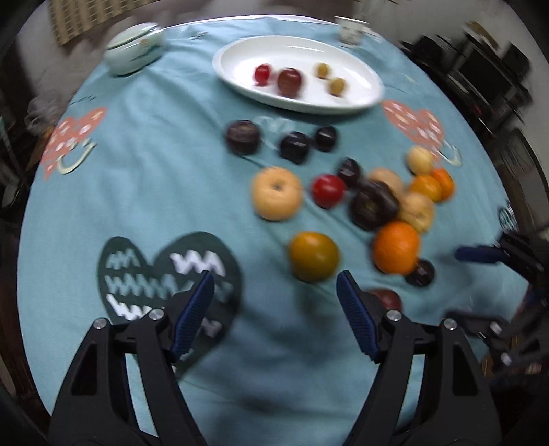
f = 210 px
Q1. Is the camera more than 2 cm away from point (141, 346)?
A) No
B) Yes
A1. B)

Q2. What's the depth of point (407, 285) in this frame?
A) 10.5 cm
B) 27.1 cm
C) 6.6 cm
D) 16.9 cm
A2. D)

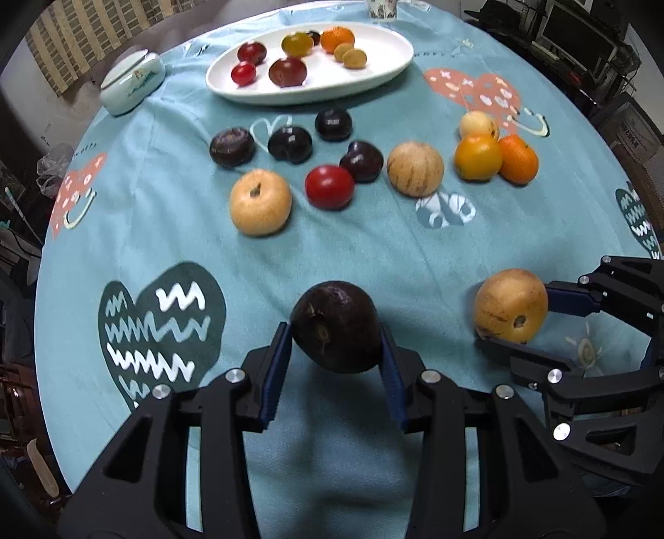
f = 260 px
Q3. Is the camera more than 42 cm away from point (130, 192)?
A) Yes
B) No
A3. B)

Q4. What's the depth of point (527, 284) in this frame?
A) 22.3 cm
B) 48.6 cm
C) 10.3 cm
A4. C)

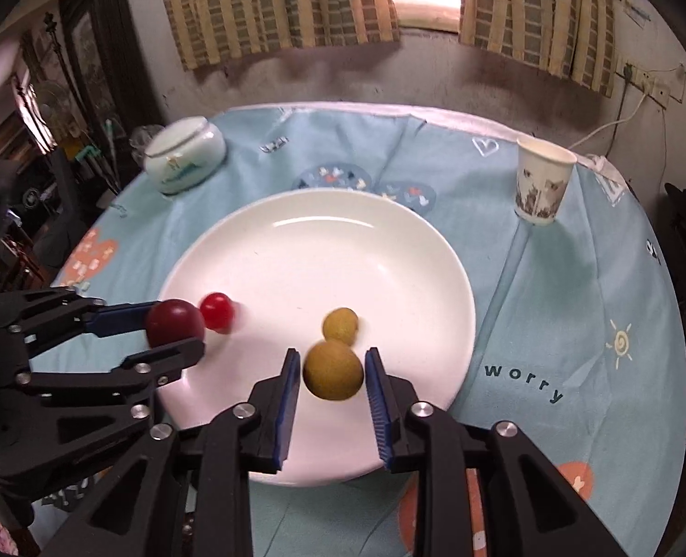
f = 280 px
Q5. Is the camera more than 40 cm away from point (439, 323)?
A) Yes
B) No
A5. B)

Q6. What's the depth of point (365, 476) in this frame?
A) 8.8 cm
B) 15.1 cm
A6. B)

